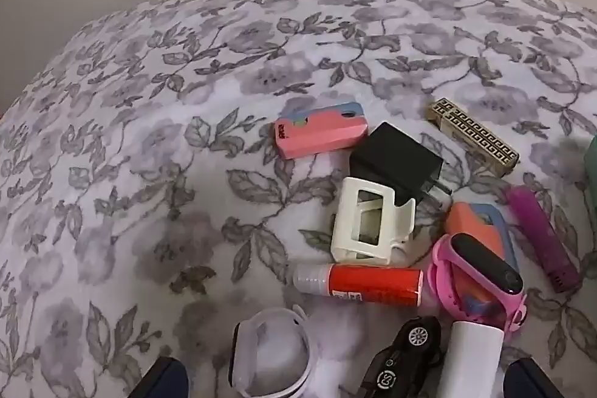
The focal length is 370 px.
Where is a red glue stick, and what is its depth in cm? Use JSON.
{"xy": [364, 285], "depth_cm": 21.1}
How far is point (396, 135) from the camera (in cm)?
24.9
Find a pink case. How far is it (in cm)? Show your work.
Pixel: (322, 130)
Opposite edges: (274, 140), (367, 121)
Apparent size = sqrt((367 - 274)^2 + (140 - 121)^2) = 95 px
Physical size: about 7.1 cm
Depth = focal length * physical size / apparent size = 370 * 7.1 / 95 = 27.7 cm
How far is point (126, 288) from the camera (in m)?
0.250
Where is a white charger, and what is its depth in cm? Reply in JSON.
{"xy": [467, 372], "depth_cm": 16.5}
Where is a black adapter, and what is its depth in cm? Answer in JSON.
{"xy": [398, 162], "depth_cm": 24.0}
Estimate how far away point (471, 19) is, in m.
0.362
